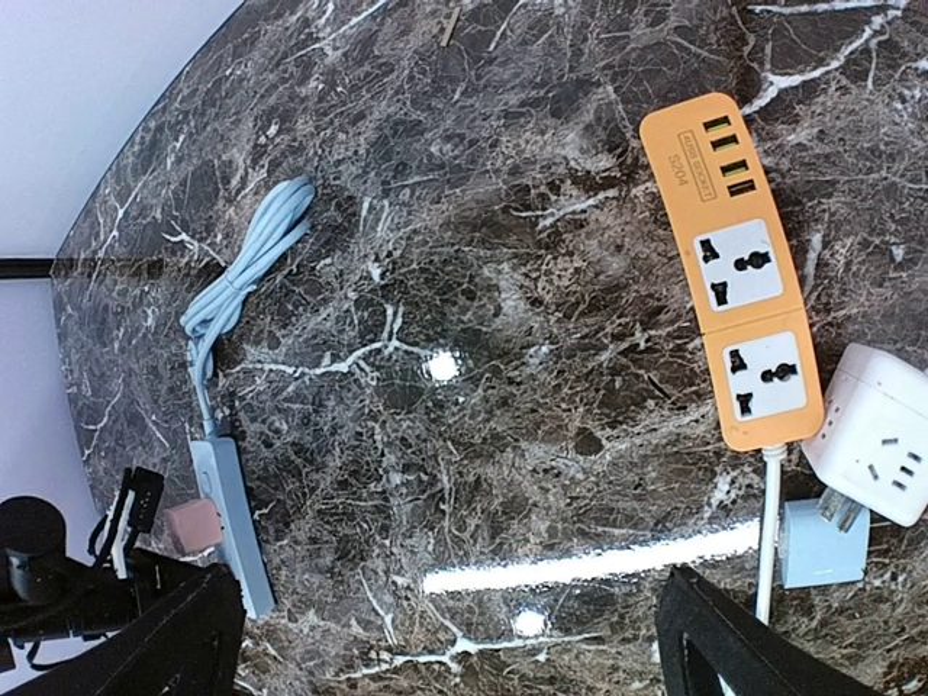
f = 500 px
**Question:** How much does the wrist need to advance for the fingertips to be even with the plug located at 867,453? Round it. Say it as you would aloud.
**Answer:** five centimetres

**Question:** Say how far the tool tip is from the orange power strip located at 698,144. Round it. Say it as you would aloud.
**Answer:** twenty centimetres

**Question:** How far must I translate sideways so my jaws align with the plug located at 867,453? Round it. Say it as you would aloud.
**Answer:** right: sixteen centimetres

